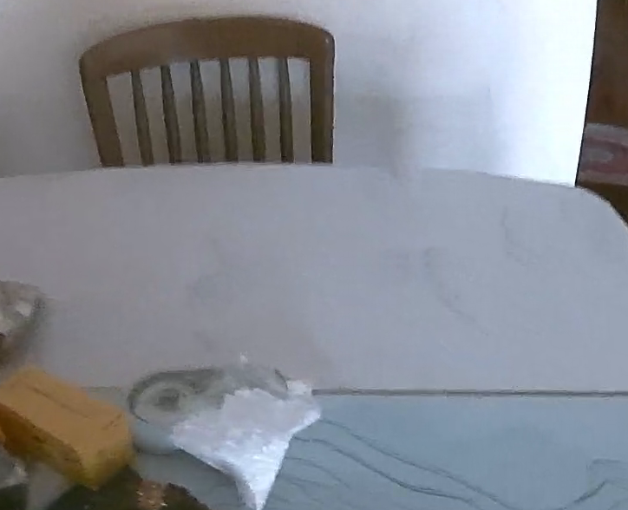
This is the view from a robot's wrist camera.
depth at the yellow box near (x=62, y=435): 10in
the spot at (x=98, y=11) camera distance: 44in
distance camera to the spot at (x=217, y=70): 45in
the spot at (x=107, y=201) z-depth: 21in
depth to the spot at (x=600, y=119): 109in
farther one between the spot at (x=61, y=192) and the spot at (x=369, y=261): the spot at (x=61, y=192)
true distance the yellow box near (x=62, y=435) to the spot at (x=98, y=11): 42in
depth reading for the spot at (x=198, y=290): 16in
